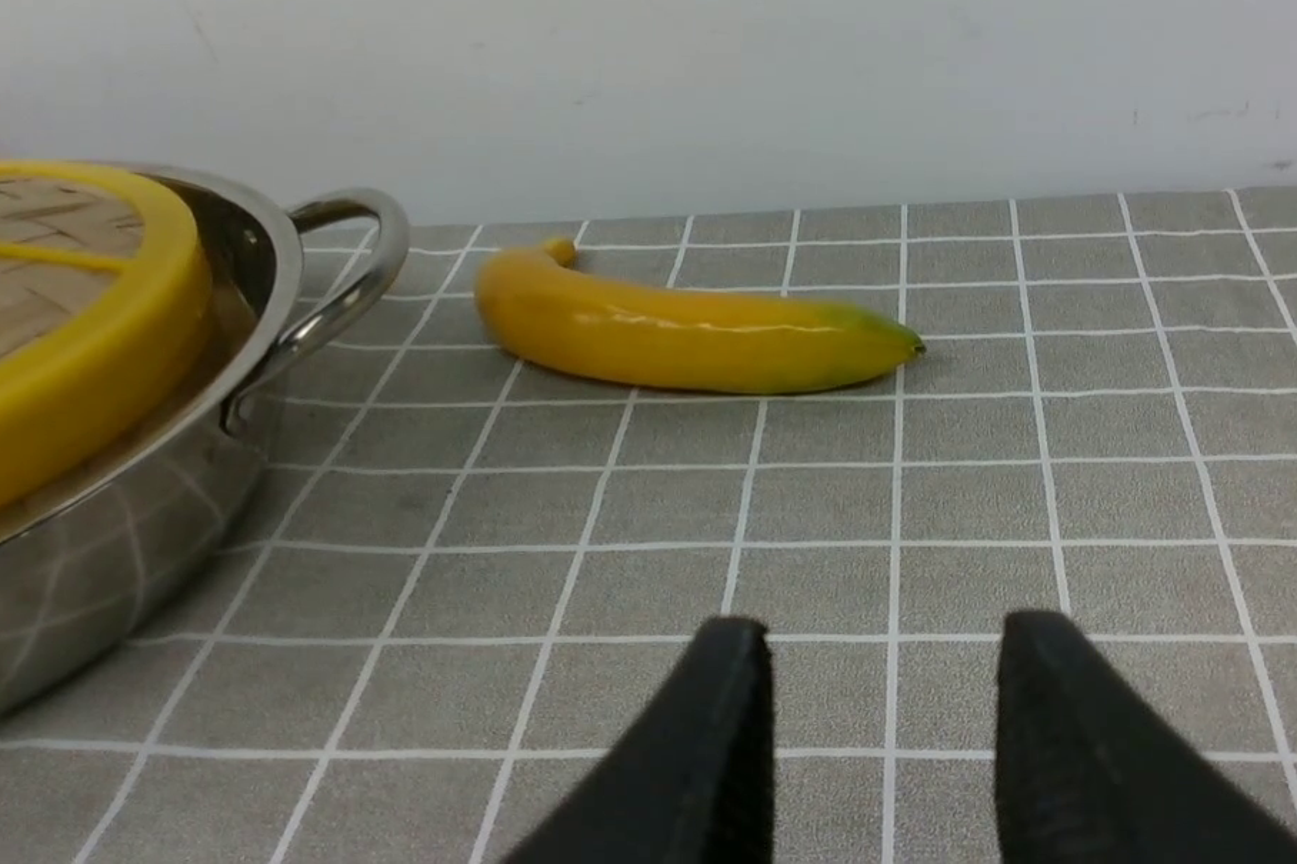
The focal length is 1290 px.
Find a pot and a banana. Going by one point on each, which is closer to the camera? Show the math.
Pot: pixel (83, 554), depth ≈ 30.9 cm
Banana: pixel (699, 340), depth ≈ 45.1 cm
Depths: 30.9 < 45.1
Answer: pot
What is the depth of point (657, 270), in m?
0.55
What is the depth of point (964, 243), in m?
0.56
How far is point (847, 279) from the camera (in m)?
0.54
